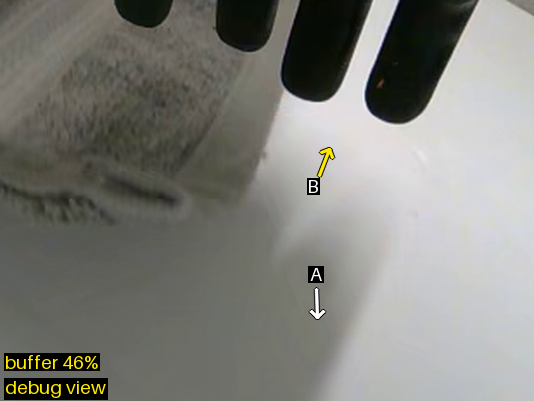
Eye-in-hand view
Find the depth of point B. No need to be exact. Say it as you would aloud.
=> fifteen inches
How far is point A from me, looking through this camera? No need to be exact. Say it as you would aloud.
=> twelve inches
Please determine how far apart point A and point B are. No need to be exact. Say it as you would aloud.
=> four inches
